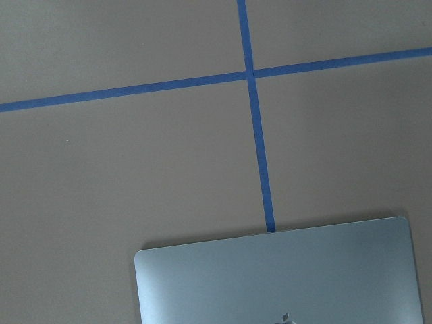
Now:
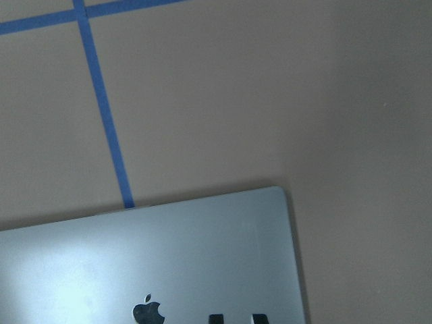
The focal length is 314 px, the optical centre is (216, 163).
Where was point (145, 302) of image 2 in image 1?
[282, 321]
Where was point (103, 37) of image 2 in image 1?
[265, 92]
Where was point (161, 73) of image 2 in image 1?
[307, 121]
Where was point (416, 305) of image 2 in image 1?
out of view
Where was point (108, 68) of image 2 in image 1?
[266, 115]
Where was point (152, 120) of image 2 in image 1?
[297, 157]
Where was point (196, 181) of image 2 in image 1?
[331, 210]
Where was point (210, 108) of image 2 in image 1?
[345, 149]
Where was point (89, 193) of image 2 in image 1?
[239, 216]
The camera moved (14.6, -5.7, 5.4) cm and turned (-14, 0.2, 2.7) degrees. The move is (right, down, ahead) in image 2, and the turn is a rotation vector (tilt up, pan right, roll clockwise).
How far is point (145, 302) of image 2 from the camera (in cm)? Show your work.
Match in image 1: (282, 321)
Lens distortion: small
Corrected for the turn = (282, 321) rotated by (14, -0.2, -2.7) degrees = (280, 231)
Shift in x = 280 - 145 = 135 px
Pixels from centre = 280 - 216 = 64 px
Depth = (focal length * move right - pixels from centre * move ahead) / shift = (314 * 14.6 - 64 * 5.4) / 135 = (4584.4 - 345.6) / 135 = 4238.8 / 135 = 31.4 cm
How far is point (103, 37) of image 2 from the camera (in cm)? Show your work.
Match in image 1: (265, 92)
Lens distortion: small
Corrected for the turn = (265, 92) rotated by (14, -0.2, -2.7) degrees = (263, 2)
Shift in x = 263 - 103 = 160 px
Pixels from centre = 263 - 216 = 47 px
Depth = (focal length * move right - pixels from centre * move ahead) / shift = (314 * 14.6 - 47 * 5.4) / 160 = (4584.4 - 253.8) / 160 = 4330.6 / 160 = 27.1 cm
